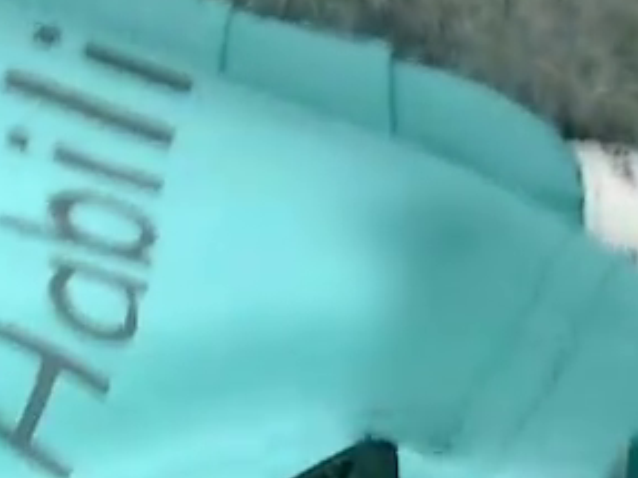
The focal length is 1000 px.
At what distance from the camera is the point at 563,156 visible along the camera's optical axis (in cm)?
12.7

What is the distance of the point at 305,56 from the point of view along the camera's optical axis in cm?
12.9

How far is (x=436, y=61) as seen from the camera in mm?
133

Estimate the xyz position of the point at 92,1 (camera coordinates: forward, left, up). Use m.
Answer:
(0.130, 0.027, 0.029)

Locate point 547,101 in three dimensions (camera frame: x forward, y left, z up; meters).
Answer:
(0.134, -0.031, 0.019)

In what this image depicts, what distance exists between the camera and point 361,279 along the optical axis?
12.4cm

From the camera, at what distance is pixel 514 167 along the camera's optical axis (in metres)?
0.126

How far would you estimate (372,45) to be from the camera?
13.1 cm

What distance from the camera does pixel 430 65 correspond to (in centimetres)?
13.3

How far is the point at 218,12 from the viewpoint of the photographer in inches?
5.14

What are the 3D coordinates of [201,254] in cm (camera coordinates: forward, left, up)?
(12.6, 1.4, -0.2)

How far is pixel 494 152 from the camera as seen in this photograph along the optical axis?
126 mm
